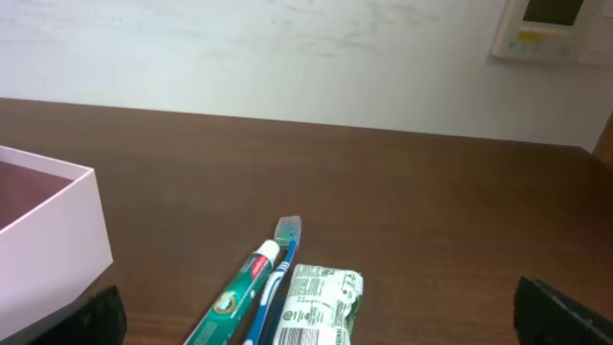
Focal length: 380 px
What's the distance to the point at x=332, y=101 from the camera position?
It's about 61.3 cm away.
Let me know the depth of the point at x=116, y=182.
The camera is 42.2 cm from the point at x=116, y=182.
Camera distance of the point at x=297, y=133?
That's 59.4 cm.
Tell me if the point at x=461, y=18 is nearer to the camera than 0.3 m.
Nope.
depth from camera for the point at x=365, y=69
The depth is 58.8 cm.
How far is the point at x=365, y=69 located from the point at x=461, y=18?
About 15.7 cm.
